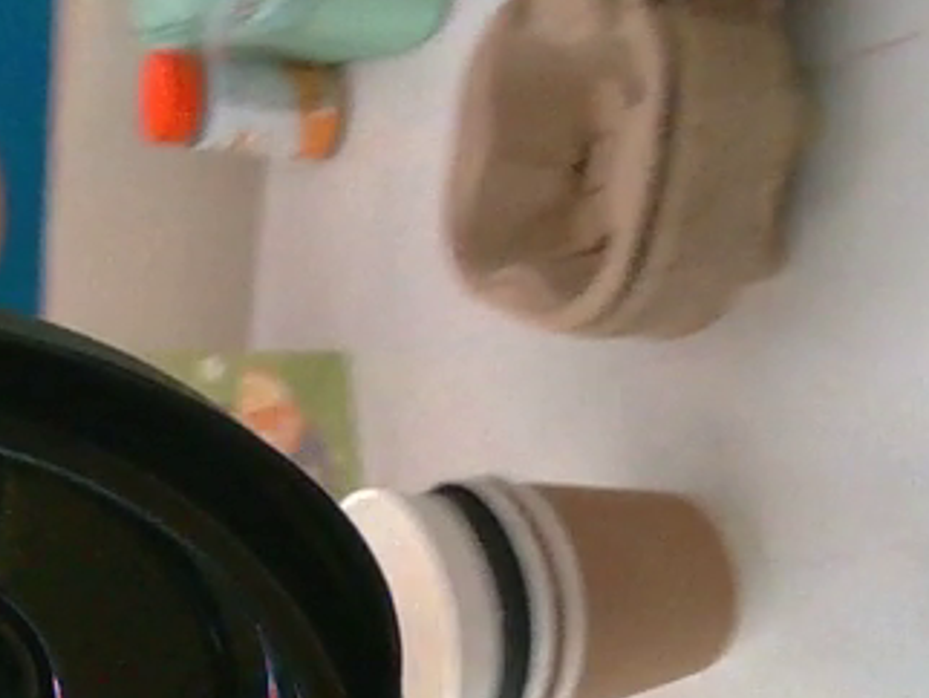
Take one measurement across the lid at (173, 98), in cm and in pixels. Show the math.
Physical span ≈ 4.7 cm
Endpoints: (173, 53), (173, 142)
Apparent span = 142 - 53 = 89 px
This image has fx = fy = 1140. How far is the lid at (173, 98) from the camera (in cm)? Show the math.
Distance = focal length · physical span / apparent span = 1140 · 4.7 / 89 = 60.2 cm
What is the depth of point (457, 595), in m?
0.32
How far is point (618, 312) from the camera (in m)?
0.33
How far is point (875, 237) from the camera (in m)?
0.35
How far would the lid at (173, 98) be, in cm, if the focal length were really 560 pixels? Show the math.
Distance = focal length · physical span / apparent span = 560 · 4.7 / 89 = 29.6 cm
